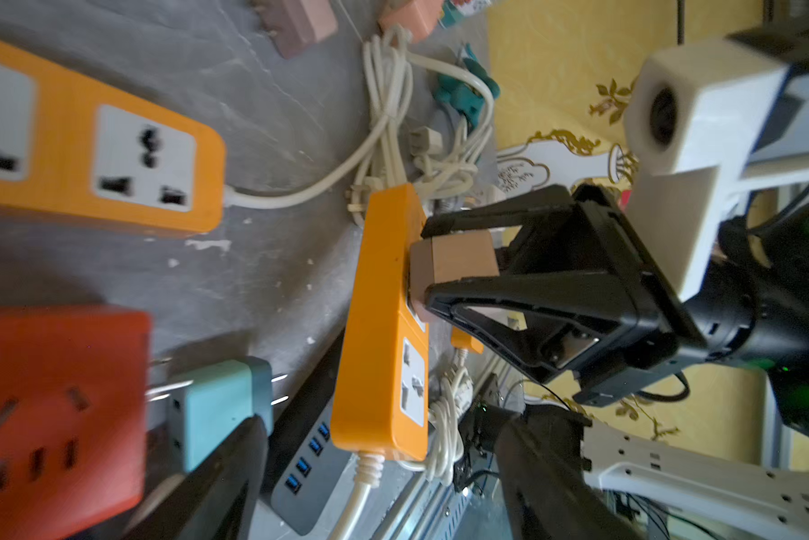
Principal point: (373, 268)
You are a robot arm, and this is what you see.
> Give the vector from the gripper fingertips to the red cube socket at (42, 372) in inches, in the camera frame with x right, y down, z forward.
[-3.6, -0.9, -0.5]
> State the position of the orange power strip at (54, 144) relative to the fingertips of the gripper as x, y, z values in inches, with the camera axes being x right, y down, z forward.
[-4.4, -3.5, 0.4]
